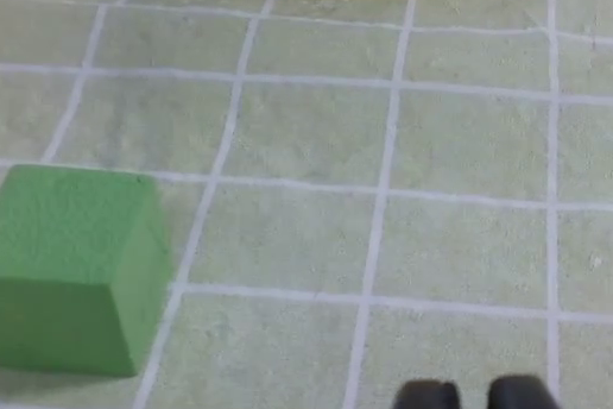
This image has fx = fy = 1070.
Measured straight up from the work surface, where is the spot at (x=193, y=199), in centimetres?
about 0.0 centimeters
